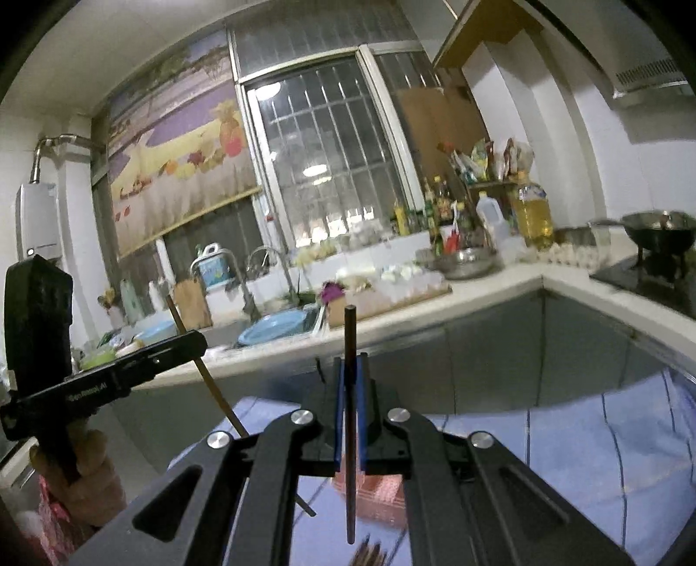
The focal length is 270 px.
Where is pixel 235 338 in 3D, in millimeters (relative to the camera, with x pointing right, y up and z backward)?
(-431, -208, -951)

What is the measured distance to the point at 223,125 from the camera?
114.7 centimetres

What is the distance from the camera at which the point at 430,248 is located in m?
1.174

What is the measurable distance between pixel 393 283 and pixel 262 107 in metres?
1.286

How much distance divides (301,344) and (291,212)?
867 millimetres

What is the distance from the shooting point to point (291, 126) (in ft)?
4.327

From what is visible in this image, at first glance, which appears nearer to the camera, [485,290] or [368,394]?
[368,394]

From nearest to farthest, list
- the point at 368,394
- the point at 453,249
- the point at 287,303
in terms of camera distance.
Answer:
the point at 368,394 → the point at 453,249 → the point at 287,303

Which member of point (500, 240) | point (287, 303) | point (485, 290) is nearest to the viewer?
point (485, 290)

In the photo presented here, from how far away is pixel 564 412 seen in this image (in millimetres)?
318

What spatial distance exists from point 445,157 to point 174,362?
1.369m

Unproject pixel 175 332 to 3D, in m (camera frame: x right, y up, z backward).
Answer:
(-0.915, -0.249, -1.197)

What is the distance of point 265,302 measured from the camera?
1.239 m

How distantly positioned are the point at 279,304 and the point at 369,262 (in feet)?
1.472

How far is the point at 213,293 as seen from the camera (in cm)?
124.0

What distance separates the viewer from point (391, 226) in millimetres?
1275

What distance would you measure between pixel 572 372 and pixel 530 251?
1.458ft

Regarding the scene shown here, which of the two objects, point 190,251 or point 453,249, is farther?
point 190,251

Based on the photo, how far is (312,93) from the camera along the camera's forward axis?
128.2 cm

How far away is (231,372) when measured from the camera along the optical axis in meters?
0.739

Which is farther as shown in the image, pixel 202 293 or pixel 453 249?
pixel 202 293

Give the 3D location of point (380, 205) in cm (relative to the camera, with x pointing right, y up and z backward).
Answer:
(17.7, 42.2, -141.7)

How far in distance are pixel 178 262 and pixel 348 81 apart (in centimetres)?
144.1
